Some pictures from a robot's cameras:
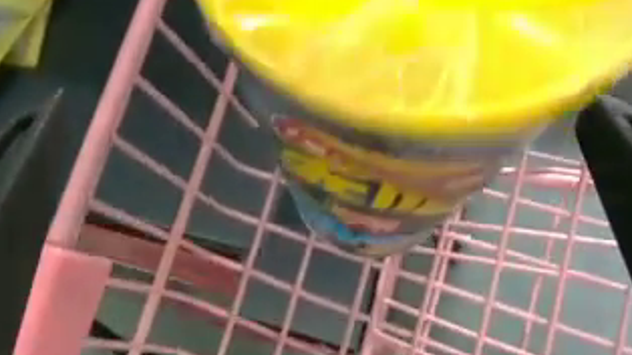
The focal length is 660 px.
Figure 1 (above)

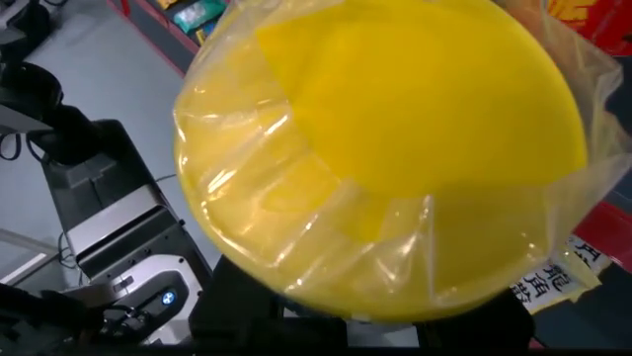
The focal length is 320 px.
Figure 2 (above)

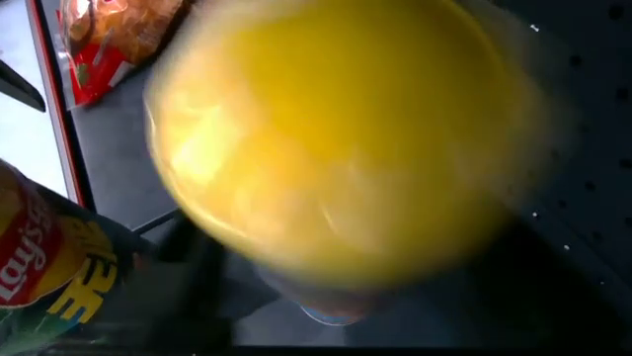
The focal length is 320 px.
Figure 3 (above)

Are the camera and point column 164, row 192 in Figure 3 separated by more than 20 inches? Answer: no
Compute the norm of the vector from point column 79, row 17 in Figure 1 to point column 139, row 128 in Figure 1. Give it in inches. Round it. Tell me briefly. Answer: Around 4 inches.
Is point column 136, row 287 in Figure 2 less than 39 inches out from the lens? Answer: yes
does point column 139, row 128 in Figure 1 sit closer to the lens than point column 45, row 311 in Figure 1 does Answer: no
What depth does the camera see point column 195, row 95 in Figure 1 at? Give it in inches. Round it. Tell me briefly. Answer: Its depth is about 18 inches.
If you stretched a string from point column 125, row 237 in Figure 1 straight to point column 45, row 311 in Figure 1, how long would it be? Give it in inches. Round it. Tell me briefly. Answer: Estimated: 10 inches.
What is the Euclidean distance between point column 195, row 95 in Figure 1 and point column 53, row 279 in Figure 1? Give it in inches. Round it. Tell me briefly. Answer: They're about 11 inches apart.
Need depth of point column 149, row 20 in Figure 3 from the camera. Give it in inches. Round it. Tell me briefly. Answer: 13 inches.
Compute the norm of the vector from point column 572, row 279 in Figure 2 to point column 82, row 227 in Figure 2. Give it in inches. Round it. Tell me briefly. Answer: Best guess: 33 inches.
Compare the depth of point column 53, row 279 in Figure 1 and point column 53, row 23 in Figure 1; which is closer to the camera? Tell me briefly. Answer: Point column 53, row 279 in Figure 1 is closer.
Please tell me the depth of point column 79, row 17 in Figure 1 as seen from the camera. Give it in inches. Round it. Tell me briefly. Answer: Roughly 19 inches.
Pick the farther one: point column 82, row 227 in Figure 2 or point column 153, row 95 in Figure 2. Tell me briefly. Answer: Point column 153, row 95 in Figure 2, it's more distant.
